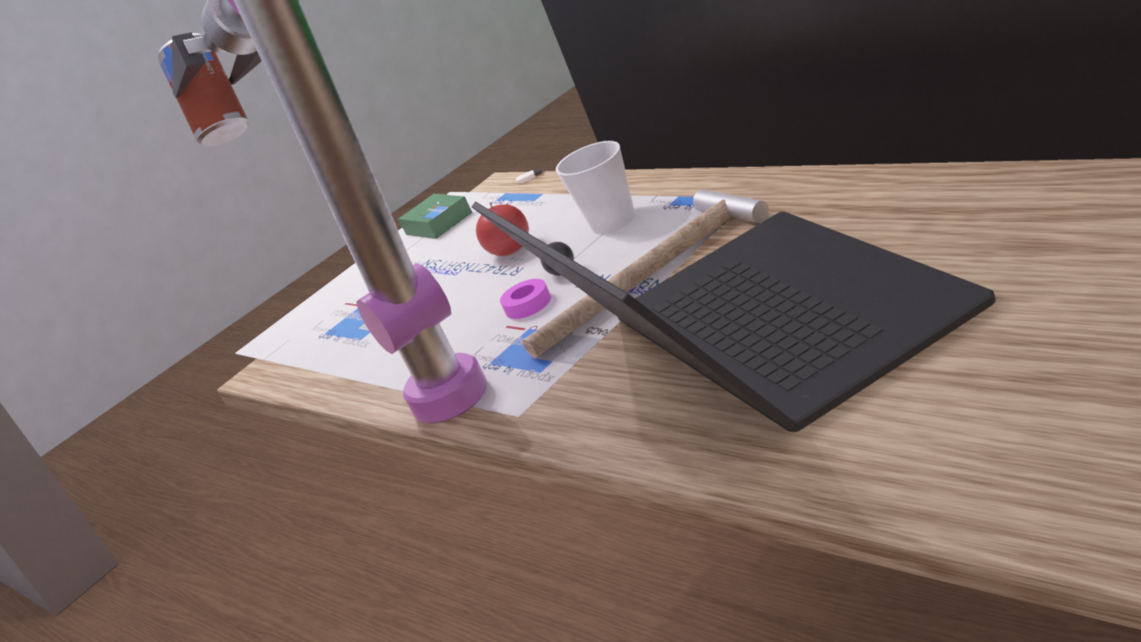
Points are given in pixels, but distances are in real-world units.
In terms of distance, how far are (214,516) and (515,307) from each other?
77.16 inches

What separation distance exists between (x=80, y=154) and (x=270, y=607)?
1.891 meters

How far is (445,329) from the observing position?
1.490 meters

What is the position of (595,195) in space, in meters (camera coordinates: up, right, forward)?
(0.160, 0.032, 1.516)

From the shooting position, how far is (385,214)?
1.193 m

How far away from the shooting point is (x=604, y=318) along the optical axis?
1356 mm

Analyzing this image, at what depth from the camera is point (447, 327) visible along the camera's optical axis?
1.493 metres

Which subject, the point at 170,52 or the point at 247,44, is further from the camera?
the point at 170,52

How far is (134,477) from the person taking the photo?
348.2 centimetres

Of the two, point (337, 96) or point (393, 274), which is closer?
point (337, 96)

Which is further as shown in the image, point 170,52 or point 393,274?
point 170,52

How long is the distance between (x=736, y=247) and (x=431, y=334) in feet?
1.182

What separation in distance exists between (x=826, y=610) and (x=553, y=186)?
0.873 m

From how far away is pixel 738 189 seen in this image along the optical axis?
1.515 meters

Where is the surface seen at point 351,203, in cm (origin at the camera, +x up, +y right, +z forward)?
(11.5, -21.3, 116.4)

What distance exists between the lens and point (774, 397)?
1.080 m

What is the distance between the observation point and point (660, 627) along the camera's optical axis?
7.045 ft
